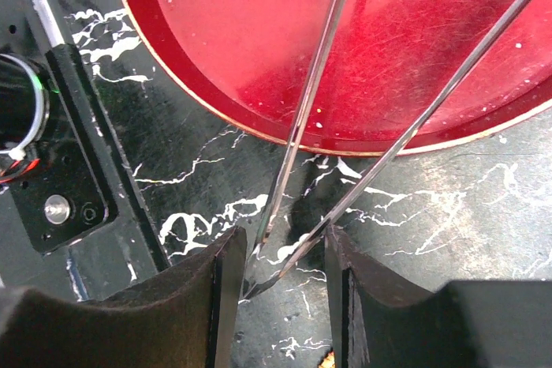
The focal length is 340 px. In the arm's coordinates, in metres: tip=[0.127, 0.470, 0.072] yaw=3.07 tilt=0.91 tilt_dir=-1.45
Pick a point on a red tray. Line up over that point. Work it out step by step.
Red tray: pixel (232, 46)
Where the gripper would land: (307, 224)
Error right in the picture ≈ -0.043 m
Error up in the picture ≈ 0.105 m
Picture right, in the arm's axes = (cos(yaw), sin(yaw)) = (cos(3.07), sin(3.07)) = (-0.997, 0.072)
Picture up, in the arm's axes = (-sin(yaw), cos(yaw)) = (-0.072, -0.997)
Move = error right × picture right + error up × picture up = -0.043 × (-0.997, 0.072) + 0.105 × (-0.072, -0.997) = (0.035, -0.108) m
Goal = tip + move = (0.127, 0.470) + (0.035, -0.108) = (0.162, 0.362) m
Distance to move = √(0.035² + (-0.108)²) = 0.114 m
Lined up before the move (within 0.02 m)? 0.114 ≥ 0.02, so no
